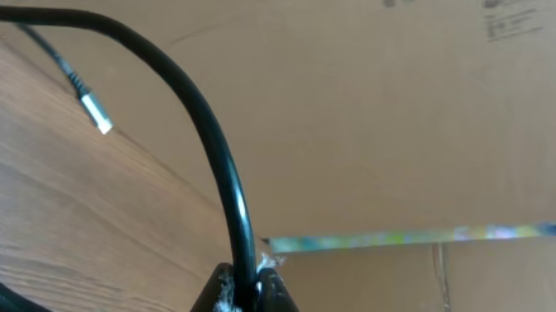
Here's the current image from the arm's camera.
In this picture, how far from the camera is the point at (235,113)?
Around 67.5cm
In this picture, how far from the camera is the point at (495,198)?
Around 80.9cm
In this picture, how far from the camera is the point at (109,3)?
Around 50.6cm
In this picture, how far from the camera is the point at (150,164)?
Around 80.4cm
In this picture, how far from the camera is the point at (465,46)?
Around 51.4cm
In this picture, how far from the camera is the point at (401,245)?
Around 103.2cm
